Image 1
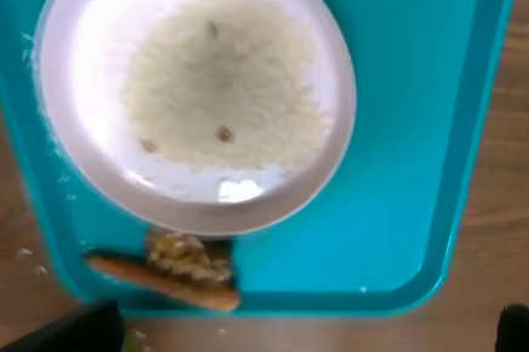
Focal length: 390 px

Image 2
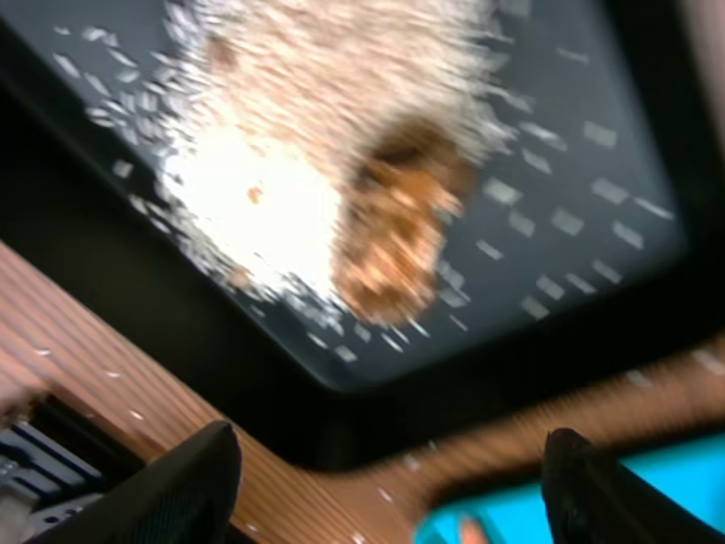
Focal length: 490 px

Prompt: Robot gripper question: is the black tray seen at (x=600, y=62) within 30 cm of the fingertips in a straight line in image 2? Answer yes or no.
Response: Yes.

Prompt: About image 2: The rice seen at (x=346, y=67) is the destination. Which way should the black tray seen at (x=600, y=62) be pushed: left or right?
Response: Left.

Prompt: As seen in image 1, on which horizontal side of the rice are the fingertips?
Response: Right.

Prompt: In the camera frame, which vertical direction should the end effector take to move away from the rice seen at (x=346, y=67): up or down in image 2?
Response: Down.

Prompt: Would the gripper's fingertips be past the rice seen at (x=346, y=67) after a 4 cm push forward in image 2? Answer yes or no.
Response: No.

